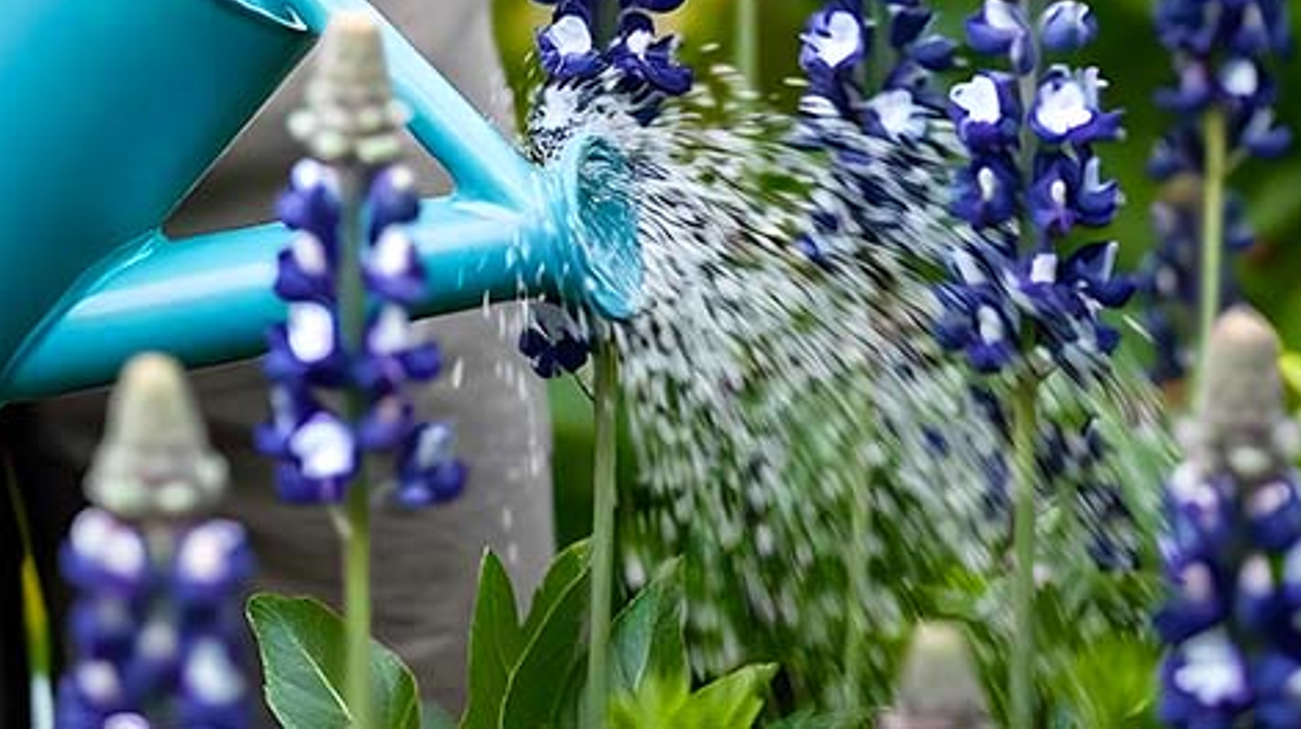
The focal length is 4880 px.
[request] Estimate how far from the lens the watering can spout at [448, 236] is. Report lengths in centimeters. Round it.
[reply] Roughly 140 cm.
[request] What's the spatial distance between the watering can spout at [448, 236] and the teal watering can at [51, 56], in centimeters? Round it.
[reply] Just about 13 cm.
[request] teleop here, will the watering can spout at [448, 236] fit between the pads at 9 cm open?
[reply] Yep.
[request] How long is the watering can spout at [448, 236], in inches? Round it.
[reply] Somewhere around 7 in.
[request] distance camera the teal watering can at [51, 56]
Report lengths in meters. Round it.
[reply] The camera is 1.44 m from the teal watering can at [51, 56].
